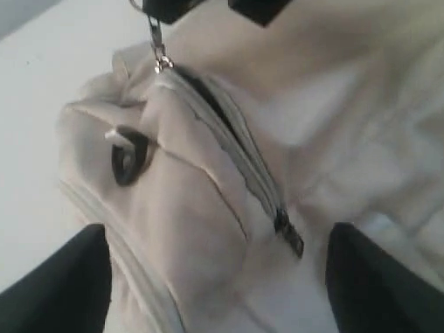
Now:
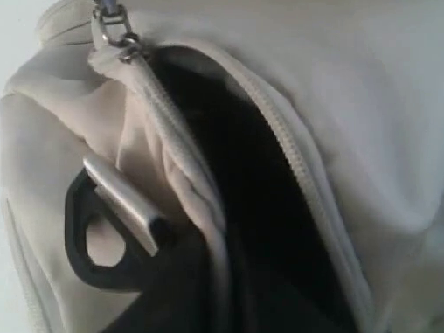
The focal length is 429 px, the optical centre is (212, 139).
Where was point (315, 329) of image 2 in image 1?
on the gripper
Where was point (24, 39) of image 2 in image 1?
[33, 113]
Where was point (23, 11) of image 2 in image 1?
[35, 92]
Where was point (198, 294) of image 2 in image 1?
on the gripper
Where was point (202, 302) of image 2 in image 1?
on the gripper
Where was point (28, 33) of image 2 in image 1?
[37, 109]
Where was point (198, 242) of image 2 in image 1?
on the gripper
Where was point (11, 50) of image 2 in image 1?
[19, 120]
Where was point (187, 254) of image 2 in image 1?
on the gripper
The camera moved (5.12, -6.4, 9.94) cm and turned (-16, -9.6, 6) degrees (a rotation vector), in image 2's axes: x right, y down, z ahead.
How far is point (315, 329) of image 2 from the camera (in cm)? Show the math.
Match in image 1: it moves with the camera, so can't triangulate
Depth ≈ 6.9 cm
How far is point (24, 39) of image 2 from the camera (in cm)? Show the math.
Match in image 1: (33, 113)
Lens distortion: small
Without the rotation = (33, 113) rotated by (16, 9.6, -6) degrees = (98, 8)
Parallax in x = 98 - 24 = 74 px
Pixels from centre = 98 - 212 = -114 px
Depth = (focal length × move right - pixels from centre × move ahead) / parallax = (429 × 5.12 - (-114) × 9.94) / 74 = (2196.48 - (-1133.16)) / 74 = 3329.64 / 74 = 45.0 cm
